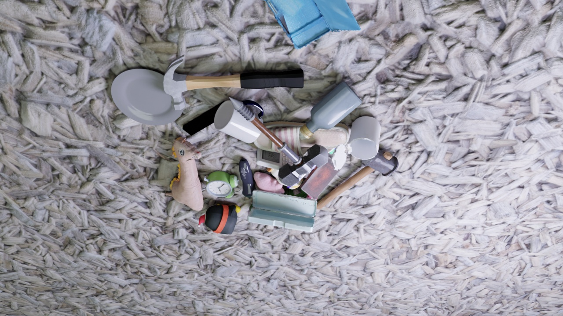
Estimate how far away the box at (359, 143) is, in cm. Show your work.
Edge pixels: (373, 117), (338, 170)
True size across the line of sight ≈ 16.2 cm
Size in the image = √((373 − 338)² + (170 − 117)²) = 64 px
Focal length ≈ 400 px
Depth = focal length × true size ÷ size in the image = 400 × 16.2 ÷ 64 = 101.2 cm
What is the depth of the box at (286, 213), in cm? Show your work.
Edge pixels: (251, 205), (315, 216)
True size across the line of sight ≈ 19.1 cm
Size in the image = √((315 − 251)² + (216 − 205)²) = 65 px
Depth = focal length × true size ÷ size in the image = 400 × 19.1 ÷ 65 = 117.5 cm
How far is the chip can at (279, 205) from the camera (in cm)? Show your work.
Edge pixels: (251, 198), (316, 209)
True size across the line of sight ≈ 20.7 cm
Size in the image = √((316 − 251)² + (209 − 198)²) = 66 px
Depth = focal length × true size ÷ size in the image = 400 × 20.7 ÷ 66 = 125.5 cm
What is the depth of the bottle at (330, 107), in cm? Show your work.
Edge pixels: (300, 137), (354, 91)
True size across the line of sight ≈ 17.6 cm
Size in the image = √((354 − 300)² + (137 − 91)²) = 71 px
Depth = focal length × true size ÷ size in the image = 400 × 17.6 ÷ 71 = 99.2 cm
